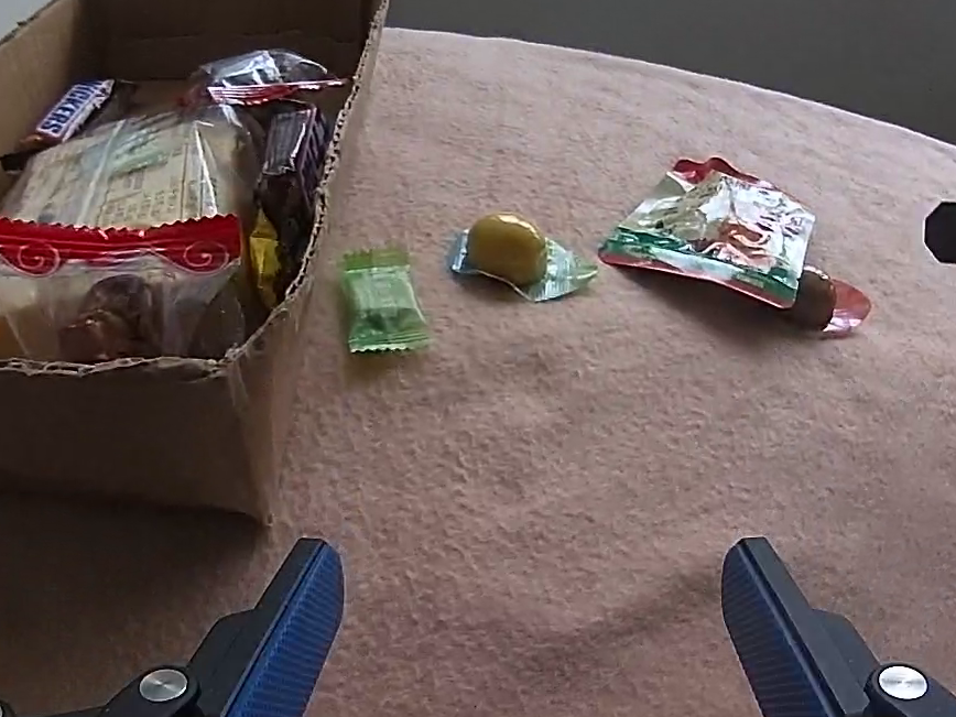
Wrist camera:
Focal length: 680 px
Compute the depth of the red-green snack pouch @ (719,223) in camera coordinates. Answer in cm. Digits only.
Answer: 25.6
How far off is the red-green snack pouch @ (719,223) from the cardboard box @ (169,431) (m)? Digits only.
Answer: 0.211
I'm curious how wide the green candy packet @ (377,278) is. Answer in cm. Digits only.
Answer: 2.2
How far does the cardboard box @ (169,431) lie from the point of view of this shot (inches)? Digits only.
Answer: 4.7
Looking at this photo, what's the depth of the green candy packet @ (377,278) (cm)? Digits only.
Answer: 21.3
